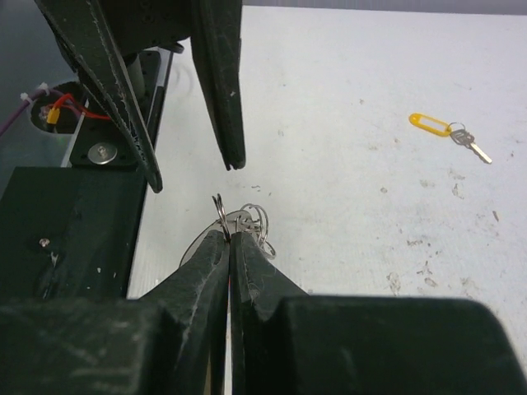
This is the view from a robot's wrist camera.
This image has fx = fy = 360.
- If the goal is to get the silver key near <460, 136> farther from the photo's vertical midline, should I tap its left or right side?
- left
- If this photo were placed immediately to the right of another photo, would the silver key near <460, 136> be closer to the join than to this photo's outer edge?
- no
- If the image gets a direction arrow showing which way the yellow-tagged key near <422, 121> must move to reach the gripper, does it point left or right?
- left
